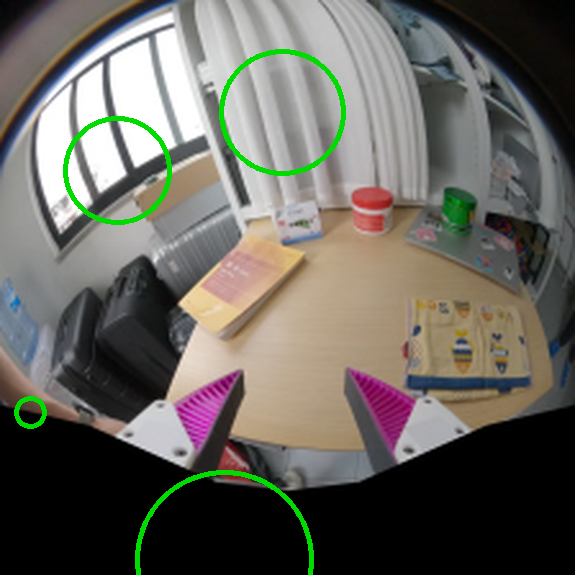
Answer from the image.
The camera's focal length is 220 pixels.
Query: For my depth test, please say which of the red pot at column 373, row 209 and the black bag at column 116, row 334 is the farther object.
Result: black bag
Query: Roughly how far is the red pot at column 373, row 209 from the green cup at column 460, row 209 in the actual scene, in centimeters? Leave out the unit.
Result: 21.6
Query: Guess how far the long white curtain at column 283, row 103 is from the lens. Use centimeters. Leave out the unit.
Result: 38.7
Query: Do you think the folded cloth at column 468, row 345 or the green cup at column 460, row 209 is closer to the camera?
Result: folded cloth
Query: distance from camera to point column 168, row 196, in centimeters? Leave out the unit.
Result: 67.3
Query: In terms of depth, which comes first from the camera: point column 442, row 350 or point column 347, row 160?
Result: point column 442, row 350
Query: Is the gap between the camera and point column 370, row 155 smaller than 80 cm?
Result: Yes.
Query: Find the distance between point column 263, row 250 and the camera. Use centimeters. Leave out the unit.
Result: 49.3
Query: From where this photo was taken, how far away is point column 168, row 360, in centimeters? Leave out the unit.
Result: 70.0
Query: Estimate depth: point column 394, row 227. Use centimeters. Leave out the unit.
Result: 49.0
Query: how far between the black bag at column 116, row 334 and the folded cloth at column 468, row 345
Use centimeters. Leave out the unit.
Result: 91.8
